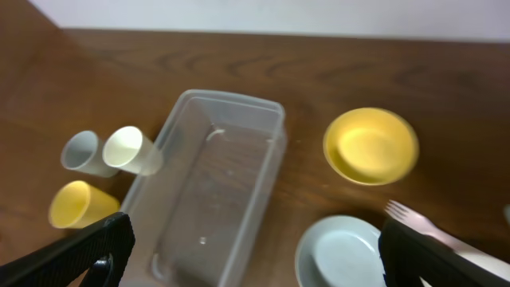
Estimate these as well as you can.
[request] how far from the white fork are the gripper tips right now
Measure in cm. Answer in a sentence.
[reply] Distance from the claw tips to the white fork is estimated at 34 centimeters.
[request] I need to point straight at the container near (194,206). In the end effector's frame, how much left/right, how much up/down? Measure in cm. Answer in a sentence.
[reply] Aligning the claw with the container near (194,206) in the end effector's frame takes 10 centimeters left and 21 centimeters down.
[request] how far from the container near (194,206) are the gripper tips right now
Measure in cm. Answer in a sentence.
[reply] Distance from the claw tips to the container is estimated at 37 centimeters.
